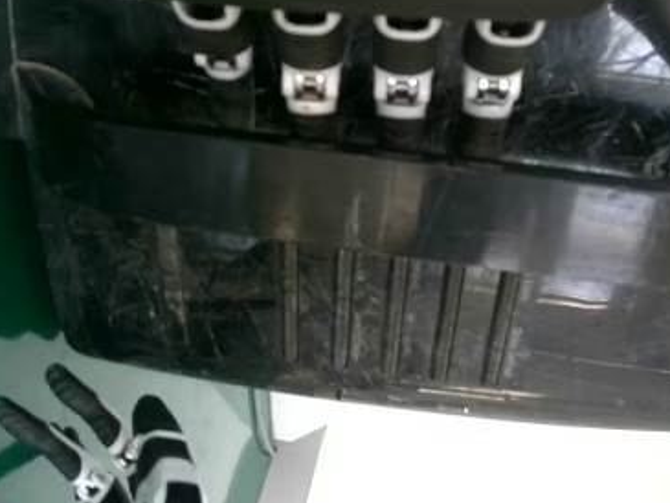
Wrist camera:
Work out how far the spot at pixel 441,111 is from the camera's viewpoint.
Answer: 16.1 cm
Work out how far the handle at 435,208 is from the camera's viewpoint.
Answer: 15.6 cm
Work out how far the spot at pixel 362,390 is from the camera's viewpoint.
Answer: 23.4 cm
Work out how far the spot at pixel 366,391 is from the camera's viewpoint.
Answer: 23.4 cm
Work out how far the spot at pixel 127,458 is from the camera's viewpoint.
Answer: 20.2 cm
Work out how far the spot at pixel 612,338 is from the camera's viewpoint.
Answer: 20.4 cm
